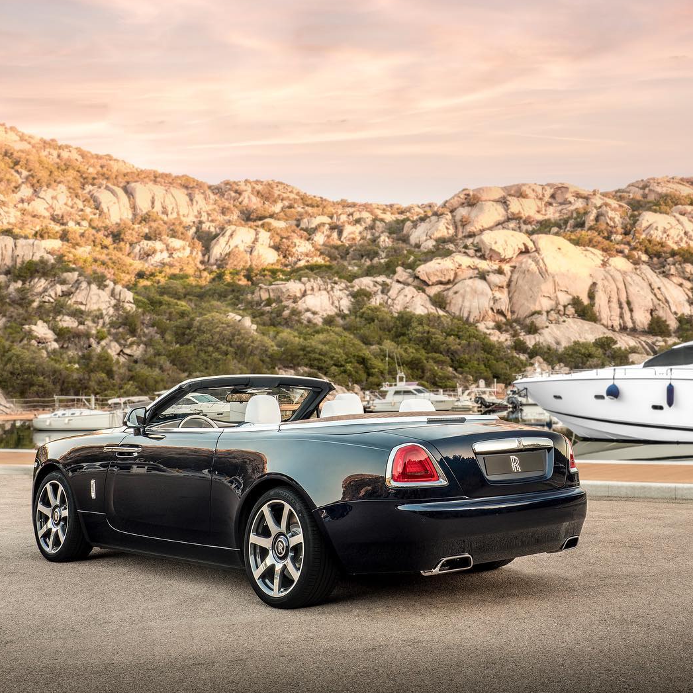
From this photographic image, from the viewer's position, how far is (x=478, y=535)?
4768mm

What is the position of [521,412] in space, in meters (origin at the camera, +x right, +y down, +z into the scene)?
(10.55, 3.97, 53.33)

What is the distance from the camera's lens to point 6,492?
11313 mm

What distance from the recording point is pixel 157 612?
4.97 meters

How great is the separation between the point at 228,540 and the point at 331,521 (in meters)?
0.84

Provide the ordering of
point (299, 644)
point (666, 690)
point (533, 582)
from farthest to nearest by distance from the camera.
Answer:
point (533, 582), point (299, 644), point (666, 690)

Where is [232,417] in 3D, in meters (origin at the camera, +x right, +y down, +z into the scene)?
(-0.80, 0.50, 6.23)

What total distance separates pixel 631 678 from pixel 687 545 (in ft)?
12.0

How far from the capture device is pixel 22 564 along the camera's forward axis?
257 inches

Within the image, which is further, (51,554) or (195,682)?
(51,554)

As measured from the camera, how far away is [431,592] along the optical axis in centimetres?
539

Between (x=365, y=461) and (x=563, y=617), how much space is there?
4.37ft

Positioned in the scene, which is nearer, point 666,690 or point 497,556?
point 666,690

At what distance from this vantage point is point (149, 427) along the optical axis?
616cm

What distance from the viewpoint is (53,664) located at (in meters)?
3.97

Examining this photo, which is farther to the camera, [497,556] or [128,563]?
[128,563]

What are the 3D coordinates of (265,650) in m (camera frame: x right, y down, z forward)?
(-0.38, 1.43, 4.15)

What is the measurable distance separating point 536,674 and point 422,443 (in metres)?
1.46

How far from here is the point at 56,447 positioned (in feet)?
22.2

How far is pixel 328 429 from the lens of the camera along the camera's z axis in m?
5.18

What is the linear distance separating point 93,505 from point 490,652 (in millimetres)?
3360

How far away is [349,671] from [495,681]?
2.04 ft

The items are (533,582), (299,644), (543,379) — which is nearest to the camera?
(299,644)
